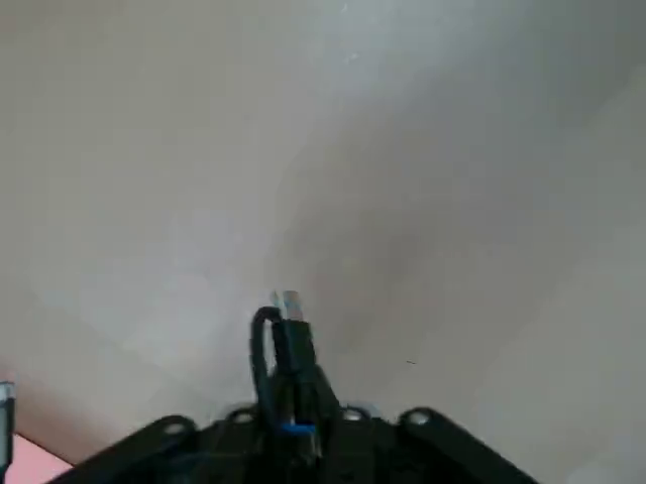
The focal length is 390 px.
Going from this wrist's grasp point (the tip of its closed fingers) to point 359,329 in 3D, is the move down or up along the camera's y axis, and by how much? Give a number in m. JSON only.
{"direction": "down", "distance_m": 0.031}

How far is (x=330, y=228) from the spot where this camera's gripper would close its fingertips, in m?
0.222

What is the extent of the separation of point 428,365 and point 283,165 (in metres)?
0.245

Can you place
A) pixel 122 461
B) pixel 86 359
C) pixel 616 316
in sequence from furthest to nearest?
pixel 86 359 > pixel 616 316 > pixel 122 461

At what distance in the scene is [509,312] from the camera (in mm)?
373

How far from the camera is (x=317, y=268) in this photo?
37.8 centimetres

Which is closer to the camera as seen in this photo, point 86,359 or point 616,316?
point 616,316

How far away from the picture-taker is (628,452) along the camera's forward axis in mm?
403

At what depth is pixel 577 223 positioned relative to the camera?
1.130 ft

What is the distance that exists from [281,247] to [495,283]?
205 mm

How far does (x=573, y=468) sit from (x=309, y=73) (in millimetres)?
484

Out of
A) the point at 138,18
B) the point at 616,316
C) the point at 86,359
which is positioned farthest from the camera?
the point at 86,359

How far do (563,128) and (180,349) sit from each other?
424 millimetres

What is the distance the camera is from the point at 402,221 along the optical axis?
0.358 m

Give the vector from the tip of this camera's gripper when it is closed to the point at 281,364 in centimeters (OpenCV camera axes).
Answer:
(-0.7, -1.2, -1.9)

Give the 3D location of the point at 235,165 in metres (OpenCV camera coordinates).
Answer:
(-0.081, -0.071, 0.358)

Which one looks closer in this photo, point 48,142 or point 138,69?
point 138,69

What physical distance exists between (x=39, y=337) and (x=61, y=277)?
0.083m

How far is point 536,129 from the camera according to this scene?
0.327 meters

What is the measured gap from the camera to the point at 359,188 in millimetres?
353

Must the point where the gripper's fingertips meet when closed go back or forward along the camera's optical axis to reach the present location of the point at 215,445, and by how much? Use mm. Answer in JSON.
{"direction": "back", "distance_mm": 63}

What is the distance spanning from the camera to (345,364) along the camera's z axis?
1.328 feet

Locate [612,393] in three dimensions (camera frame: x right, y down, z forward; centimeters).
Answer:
(28.7, 15.0, 38.7)

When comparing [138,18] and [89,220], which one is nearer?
[138,18]

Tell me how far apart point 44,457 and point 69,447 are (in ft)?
0.104

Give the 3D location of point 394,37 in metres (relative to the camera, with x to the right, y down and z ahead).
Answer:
(0.057, -0.168, 0.317)

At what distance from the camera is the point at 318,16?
31.8 cm
